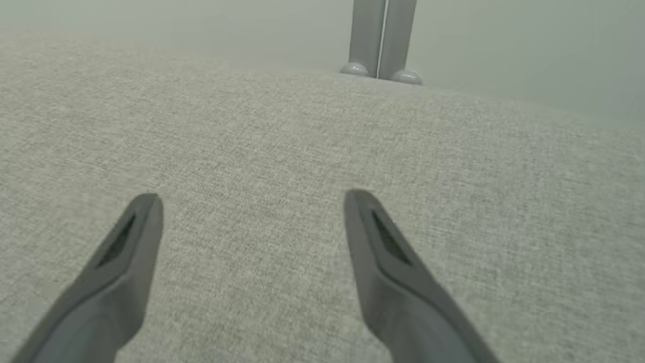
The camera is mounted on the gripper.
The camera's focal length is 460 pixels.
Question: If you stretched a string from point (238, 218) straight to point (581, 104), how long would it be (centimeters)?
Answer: 50.4 centimetres

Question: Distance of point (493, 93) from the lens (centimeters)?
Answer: 57.9 centimetres

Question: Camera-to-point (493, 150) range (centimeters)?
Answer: 22.2 centimetres

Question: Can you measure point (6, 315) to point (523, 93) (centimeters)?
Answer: 56.4 centimetres

